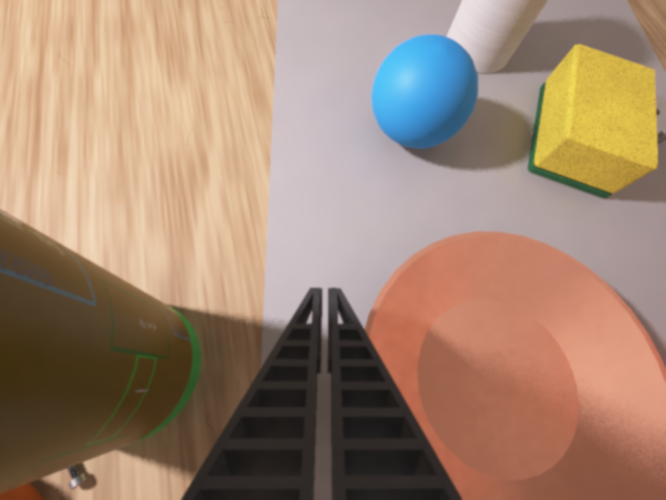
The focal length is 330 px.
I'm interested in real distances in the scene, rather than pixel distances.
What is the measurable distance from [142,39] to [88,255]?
168 millimetres

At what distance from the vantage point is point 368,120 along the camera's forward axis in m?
0.233

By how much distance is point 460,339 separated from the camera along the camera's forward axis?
179 millimetres

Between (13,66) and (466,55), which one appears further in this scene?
(13,66)

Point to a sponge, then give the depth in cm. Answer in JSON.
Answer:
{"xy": [595, 123], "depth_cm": 20.1}

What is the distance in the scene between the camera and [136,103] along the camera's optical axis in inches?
8.67

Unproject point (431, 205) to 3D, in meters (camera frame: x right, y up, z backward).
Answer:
(0.063, 0.028, -0.212)

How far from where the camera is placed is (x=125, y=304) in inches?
3.94

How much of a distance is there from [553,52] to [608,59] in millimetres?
67

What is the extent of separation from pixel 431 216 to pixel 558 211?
0.088 m

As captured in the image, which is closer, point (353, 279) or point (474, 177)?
point (353, 279)

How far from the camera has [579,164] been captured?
20.9 cm

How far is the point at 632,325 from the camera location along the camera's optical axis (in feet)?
0.562

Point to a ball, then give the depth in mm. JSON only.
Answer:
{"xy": [425, 91], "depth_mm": 175}

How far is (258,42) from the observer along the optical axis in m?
0.252

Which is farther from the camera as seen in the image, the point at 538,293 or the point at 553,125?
the point at 553,125

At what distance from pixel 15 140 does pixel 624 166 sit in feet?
1.212

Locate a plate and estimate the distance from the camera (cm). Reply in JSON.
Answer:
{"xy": [524, 371], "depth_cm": 17.6}

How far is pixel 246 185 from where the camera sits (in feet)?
0.675

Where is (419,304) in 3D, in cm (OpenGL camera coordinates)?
(4.6, -2.9, -17.6)
